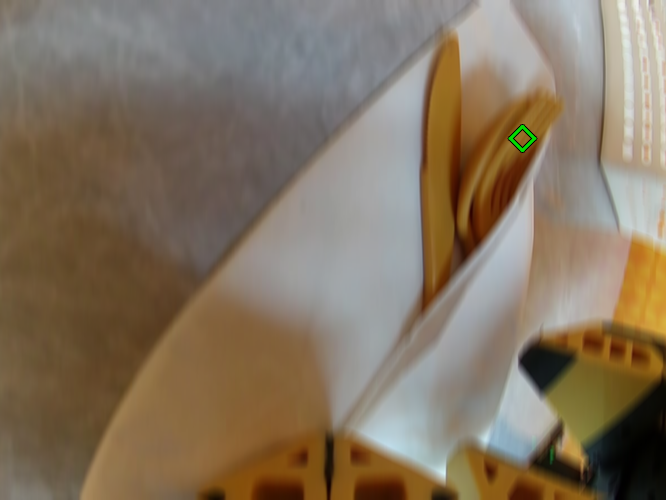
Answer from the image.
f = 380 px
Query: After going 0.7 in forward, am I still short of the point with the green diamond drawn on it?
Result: yes
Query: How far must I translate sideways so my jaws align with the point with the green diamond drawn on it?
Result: 2.5 in to the right
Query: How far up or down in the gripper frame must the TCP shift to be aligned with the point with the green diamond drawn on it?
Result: 2.8 in up
